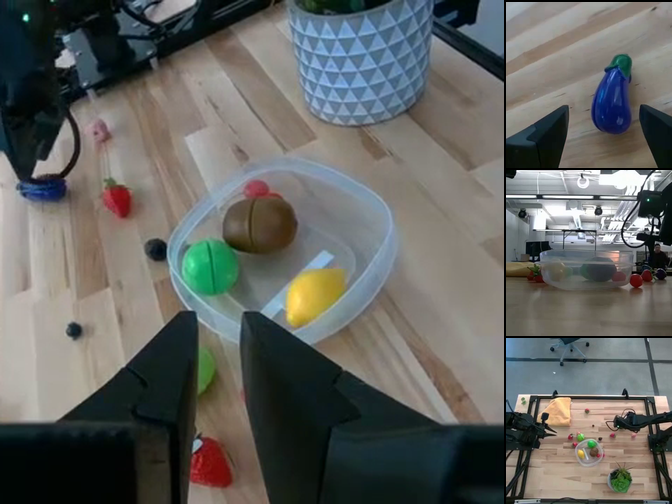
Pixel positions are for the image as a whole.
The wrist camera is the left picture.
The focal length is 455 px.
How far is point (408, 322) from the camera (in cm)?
34.6
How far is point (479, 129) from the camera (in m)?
0.426
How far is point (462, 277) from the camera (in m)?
0.351
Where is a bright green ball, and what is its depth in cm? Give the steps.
Location: (210, 266)
Edge pixels: (209, 238), (209, 296)
Apparent size = 296 - 238 = 58 px
Real size: about 4.8 cm
Distance = focal length * real size / apparent size = 455 * 4.8 / 58 = 37.7 cm
